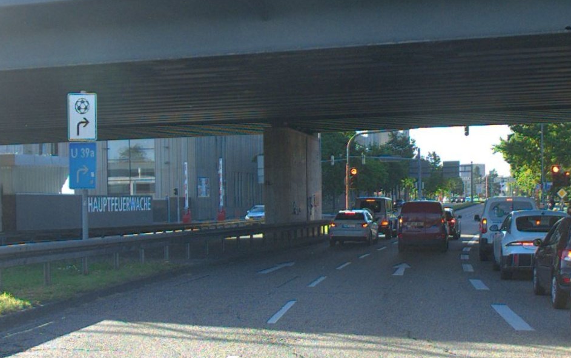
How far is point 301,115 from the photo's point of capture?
43.7 meters

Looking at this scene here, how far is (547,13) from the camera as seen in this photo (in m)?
21.6

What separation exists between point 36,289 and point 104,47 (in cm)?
1208

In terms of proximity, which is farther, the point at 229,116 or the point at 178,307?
the point at 229,116

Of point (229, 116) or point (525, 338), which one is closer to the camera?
point (525, 338)

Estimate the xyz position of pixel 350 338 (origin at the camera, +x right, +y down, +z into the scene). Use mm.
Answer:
(715, 1675, 10734)

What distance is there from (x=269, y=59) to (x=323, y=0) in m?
2.89

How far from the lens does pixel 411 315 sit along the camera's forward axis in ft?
42.3

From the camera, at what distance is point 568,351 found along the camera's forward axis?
986 cm

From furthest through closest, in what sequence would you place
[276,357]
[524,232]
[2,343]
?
[524,232] → [2,343] → [276,357]

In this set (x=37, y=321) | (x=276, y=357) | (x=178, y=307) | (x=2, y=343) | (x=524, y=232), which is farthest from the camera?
(x=524, y=232)

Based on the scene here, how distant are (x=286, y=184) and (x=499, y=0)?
2220cm

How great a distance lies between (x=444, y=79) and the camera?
3051cm

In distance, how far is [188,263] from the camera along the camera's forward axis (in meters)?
22.4

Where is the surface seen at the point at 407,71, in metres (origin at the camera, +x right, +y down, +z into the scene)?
(3.58, -2.99, 28.65)

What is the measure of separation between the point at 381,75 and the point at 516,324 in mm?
18182

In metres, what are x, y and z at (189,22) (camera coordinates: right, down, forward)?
(-2.39, -3.69, 24.59)

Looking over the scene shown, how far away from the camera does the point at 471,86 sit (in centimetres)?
3245

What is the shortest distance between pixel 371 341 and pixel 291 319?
2198 millimetres

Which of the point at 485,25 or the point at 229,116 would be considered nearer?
the point at 485,25

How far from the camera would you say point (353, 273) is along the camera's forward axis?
20708 millimetres

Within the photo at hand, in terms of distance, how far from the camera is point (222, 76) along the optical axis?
2903 centimetres

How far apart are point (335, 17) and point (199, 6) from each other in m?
3.56
